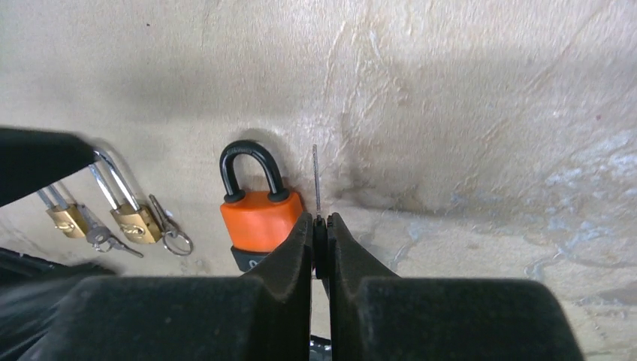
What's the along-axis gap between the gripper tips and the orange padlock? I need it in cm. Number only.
0.7
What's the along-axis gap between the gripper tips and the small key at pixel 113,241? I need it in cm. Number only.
4.7
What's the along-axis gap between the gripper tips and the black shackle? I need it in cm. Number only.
2.8
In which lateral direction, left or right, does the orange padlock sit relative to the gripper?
left
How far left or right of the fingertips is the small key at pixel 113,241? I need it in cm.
17.0 left
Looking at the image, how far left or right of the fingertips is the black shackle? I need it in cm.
3.7 left
